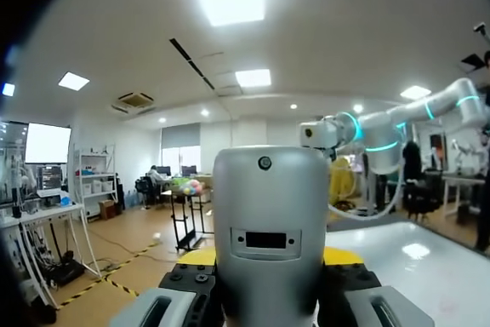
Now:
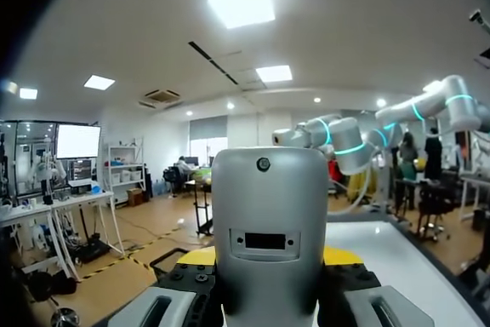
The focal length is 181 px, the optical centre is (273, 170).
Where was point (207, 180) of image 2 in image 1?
[186, 190]
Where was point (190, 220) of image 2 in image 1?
[167, 234]
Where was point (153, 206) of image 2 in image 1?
[126, 219]
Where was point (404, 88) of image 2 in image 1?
[383, 93]
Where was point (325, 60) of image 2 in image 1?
[307, 65]
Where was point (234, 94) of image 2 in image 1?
[209, 99]
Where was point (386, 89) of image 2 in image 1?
[365, 95]
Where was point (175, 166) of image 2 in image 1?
[147, 176]
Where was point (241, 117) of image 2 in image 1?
[214, 125]
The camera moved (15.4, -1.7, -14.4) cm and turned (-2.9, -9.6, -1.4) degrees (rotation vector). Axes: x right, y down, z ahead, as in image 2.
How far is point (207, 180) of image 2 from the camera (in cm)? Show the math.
Same point in image 1: (186, 190)
Lens distortion: too large to triangulate
Depth by eye ≈ 205.8 cm
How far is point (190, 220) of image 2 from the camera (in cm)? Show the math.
Same point in image 1: (167, 234)
Lens distortion: too large to triangulate
Depth by eye ≈ 279.1 cm
